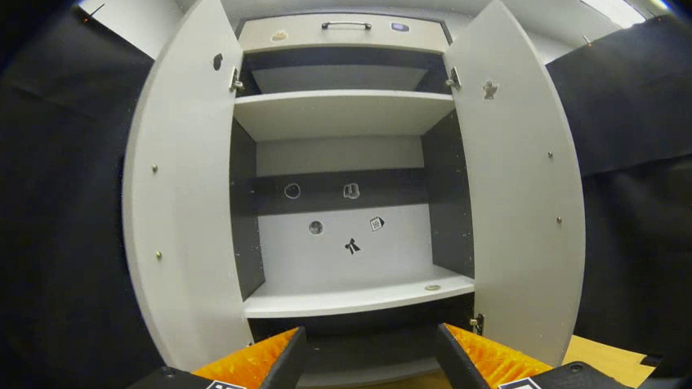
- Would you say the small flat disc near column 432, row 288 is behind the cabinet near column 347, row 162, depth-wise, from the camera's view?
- no
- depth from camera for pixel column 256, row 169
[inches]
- Roughly 26.9 inches.
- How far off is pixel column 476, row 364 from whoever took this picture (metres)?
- Looks like 0.084 metres.
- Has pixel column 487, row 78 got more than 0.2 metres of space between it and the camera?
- yes
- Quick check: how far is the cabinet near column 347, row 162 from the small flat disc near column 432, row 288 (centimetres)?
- About 43.6 centimetres, straight-line.
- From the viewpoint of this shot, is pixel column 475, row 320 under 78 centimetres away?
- yes
